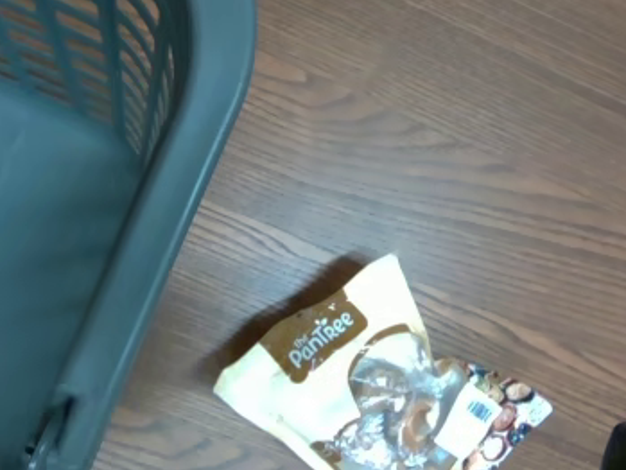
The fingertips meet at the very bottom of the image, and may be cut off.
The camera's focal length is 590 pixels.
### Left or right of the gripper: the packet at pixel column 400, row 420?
Right.

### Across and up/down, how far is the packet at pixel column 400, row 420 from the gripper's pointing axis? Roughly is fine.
8 cm to the right, then 22 cm down.

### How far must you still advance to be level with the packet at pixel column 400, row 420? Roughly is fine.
Approximately 25 cm.

